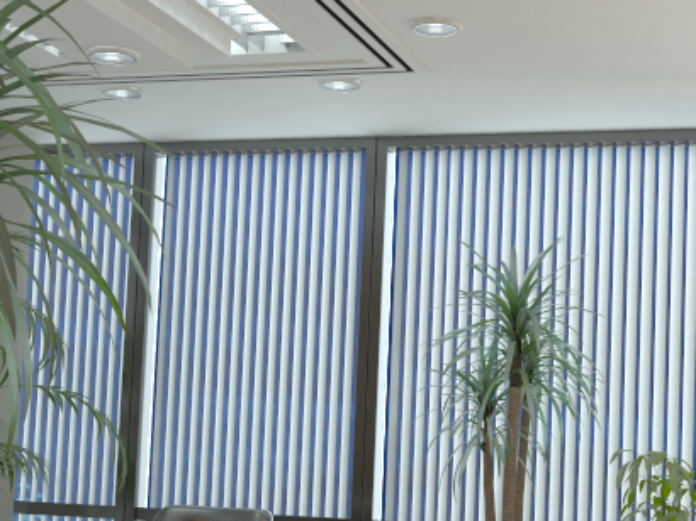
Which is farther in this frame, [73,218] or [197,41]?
[197,41]

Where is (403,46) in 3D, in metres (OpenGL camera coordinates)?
(0.26, 0.99, -6.97)

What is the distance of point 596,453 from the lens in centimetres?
838

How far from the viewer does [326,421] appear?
29.3 ft

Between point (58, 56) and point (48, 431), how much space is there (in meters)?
2.97

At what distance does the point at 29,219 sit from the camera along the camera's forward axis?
9499 mm

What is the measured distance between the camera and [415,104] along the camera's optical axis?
26.5ft

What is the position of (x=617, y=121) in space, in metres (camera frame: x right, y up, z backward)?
(1.48, 0.76, -8.26)

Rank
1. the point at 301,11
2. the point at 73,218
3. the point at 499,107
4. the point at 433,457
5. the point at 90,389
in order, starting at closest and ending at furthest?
the point at 73,218
the point at 301,11
the point at 499,107
the point at 433,457
the point at 90,389

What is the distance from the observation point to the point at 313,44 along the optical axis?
7017 millimetres

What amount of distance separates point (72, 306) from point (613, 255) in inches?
136

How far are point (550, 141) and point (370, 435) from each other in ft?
6.52

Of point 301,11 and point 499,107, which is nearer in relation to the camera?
point 301,11

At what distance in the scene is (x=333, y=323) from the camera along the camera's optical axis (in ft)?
29.5

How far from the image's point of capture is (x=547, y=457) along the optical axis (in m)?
8.50

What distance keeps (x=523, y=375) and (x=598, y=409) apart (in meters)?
1.12

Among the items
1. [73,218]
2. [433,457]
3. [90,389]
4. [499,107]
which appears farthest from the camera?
[90,389]

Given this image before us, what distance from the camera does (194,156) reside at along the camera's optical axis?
9414mm

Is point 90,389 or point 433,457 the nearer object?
point 433,457

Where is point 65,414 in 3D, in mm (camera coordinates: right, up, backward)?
(-1790, -982, -9494)

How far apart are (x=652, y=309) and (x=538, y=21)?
99.0 inches

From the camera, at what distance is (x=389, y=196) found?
352 inches

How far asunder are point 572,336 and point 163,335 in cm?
255
